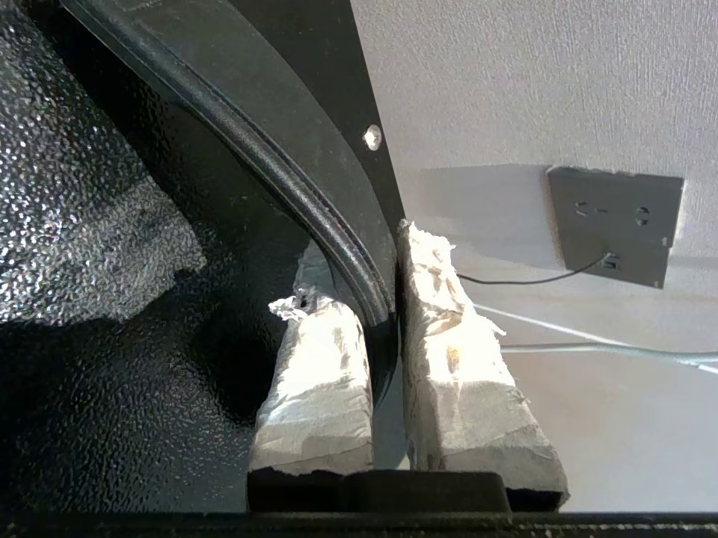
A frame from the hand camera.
camera depth of pixel (428, 177): 43.3 cm.
pixel (588, 24) z distance from camera: 25.3 cm.
viewer distance to pixel (447, 63): 30.9 cm.
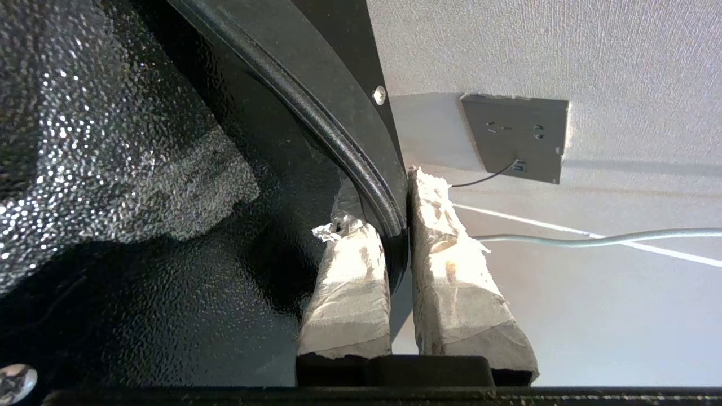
camera depth of pixel (562, 126): 32.1 cm.
pixel (635, 18) z distance from camera: 20.8 cm.
viewer distance to pixel (679, 99): 25.5 cm.
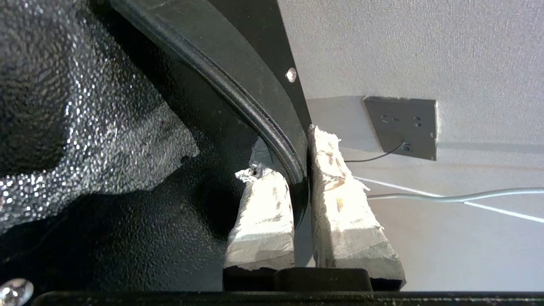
camera depth of pixel (412, 32): 27.3 cm.
pixel (373, 67) z distance from camera: 33.3 cm.
viewer distance to pixel (312, 28): 31.2 cm.
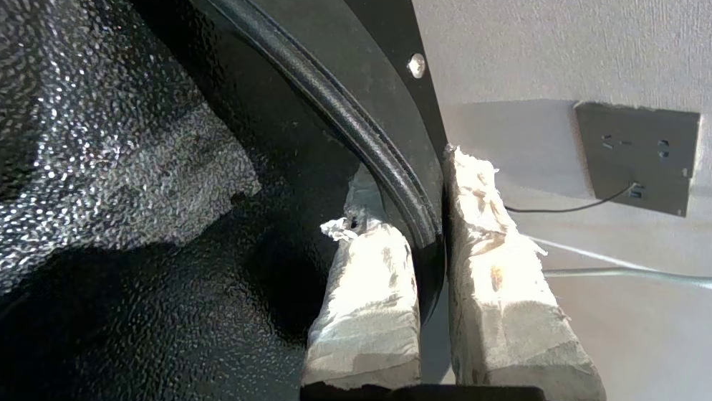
camera depth of pixel (631, 34): 27.5 cm.
pixel (462, 96) z distance from camera: 41.0 cm.
viewer distance to pixel (650, 123): 33.3 cm.
